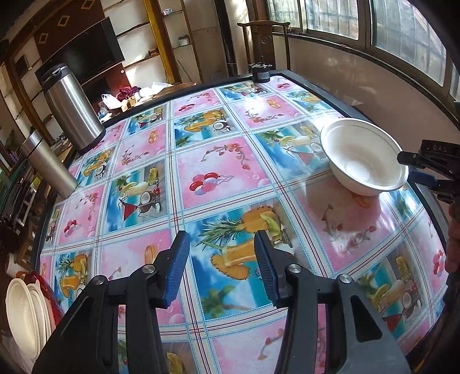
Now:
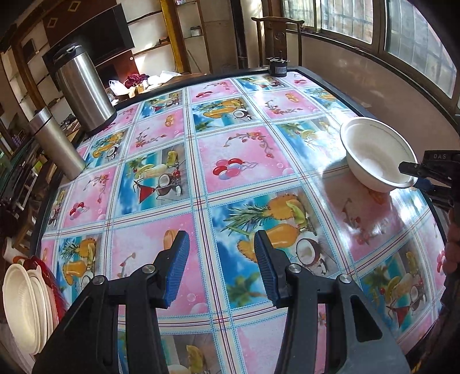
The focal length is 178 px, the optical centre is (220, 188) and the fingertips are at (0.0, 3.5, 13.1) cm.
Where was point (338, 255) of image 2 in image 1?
[316, 266]
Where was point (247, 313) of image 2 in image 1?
[221, 324]
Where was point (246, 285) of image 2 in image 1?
[219, 298]
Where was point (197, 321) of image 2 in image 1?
[174, 331]
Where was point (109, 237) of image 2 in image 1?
[99, 252]
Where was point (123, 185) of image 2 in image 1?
[109, 203]
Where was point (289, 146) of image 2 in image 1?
[266, 156]
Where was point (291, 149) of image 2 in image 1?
[269, 158]
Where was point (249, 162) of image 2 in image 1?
[225, 175]
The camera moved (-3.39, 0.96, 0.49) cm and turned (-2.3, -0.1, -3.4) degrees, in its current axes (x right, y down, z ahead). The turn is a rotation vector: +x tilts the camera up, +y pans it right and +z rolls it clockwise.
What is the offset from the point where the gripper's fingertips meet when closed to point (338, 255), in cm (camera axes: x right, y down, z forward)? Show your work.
In image 1: (316, 266)
Lens distortion: too large to triangulate
Estimated depth ~ 15.9 cm
Right of the camera ~ 13.4 cm
Down from the camera ~ 7.6 cm
From the fingertips = (right, down, depth) - fingertips = (13.4, 7.6, 15.9) - (0.0, 3.5, 13.1) = (13.4, 4.1, 2.8) cm
Is that point where the fingertips would close? no
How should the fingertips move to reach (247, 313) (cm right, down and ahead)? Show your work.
In image 1: (221, 324)
Lens distortion: too large to triangulate
Estimated depth ~ 14.3 cm
Right of the camera ~ 2.6 cm
Down from the camera ~ 12.3 cm
From the fingertips = (right, down, depth) - fingertips = (2.6, 12.3, 14.3) - (0.0, 3.5, 13.1) = (2.6, 8.8, 1.2) cm
Is that point where the fingertips would close? no
